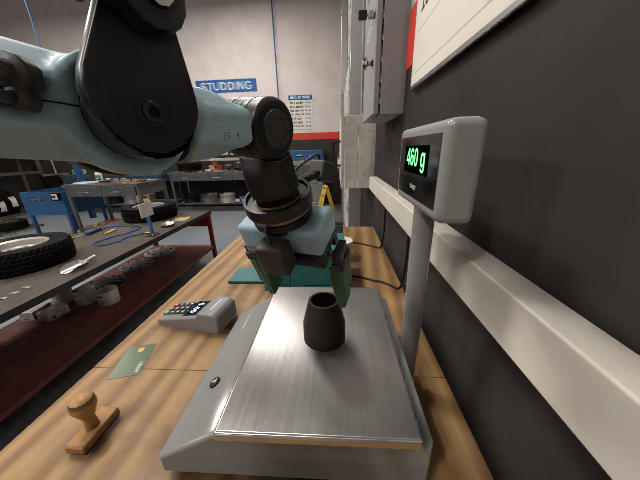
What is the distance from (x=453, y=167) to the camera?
9.36 inches

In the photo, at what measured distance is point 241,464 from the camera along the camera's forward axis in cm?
31.0

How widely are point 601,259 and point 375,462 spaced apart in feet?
0.993

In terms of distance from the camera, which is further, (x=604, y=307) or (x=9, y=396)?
(x=9, y=396)

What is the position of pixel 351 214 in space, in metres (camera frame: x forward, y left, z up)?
(2.186, -0.270, 0.219)

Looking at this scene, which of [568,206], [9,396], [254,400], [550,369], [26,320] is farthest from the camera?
[26,320]

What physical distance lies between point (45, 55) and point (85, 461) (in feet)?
1.638

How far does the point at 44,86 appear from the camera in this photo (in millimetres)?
99

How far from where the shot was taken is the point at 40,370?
1.337 metres

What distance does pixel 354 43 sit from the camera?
69.87 inches

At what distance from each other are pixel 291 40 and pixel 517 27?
6057 millimetres

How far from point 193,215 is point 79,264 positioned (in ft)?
4.105

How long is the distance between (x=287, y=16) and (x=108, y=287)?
220.73 inches

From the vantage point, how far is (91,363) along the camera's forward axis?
163.3 cm

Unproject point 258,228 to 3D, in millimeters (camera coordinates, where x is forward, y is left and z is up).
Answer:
(256, 62, 12)

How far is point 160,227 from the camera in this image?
2.322 metres

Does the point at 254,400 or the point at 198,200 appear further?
the point at 198,200

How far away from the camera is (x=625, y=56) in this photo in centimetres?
18.0

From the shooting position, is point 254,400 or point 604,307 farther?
point 254,400

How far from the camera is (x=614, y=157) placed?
0.615ft

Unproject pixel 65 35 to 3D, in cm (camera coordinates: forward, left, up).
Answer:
(522.1, 521.5, 419.1)

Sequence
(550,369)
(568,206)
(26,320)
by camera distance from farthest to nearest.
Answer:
(26,320), (568,206), (550,369)

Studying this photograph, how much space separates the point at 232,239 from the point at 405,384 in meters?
3.812
